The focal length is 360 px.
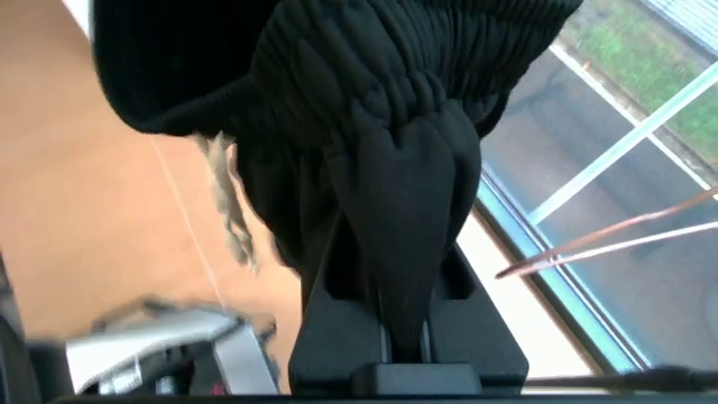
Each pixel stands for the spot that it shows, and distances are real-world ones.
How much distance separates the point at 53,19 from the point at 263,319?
1.692m

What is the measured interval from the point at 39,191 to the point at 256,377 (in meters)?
1.110

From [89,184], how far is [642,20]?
1.706 metres

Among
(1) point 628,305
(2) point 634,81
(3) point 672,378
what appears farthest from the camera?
(1) point 628,305

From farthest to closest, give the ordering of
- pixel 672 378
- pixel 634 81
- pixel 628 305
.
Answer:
pixel 628 305 > pixel 634 81 > pixel 672 378

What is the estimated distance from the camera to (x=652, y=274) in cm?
100.6

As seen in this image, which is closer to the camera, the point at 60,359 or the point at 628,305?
the point at 60,359

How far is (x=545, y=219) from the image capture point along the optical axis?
1217 mm

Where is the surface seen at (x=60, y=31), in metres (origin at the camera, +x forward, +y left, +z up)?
(1.599, 1.328, 0.769)

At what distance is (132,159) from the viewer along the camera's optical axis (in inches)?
53.84

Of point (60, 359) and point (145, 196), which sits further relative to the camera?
point (145, 196)

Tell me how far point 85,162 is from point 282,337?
1.010 metres

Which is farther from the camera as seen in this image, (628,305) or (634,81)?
(628,305)

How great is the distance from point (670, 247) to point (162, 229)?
1.529m

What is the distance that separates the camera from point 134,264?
1.203 m

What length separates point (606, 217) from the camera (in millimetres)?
1056

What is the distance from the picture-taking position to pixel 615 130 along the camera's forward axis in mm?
903

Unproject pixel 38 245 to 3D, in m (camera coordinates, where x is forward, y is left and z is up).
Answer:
(1.220, 1.086, -0.143)

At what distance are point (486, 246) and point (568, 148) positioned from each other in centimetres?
40.1

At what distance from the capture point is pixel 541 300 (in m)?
1.182

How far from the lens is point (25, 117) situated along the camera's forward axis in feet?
4.683

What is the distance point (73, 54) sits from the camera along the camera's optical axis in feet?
5.105

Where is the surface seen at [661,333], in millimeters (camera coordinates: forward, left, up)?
(1063, -909, -389)
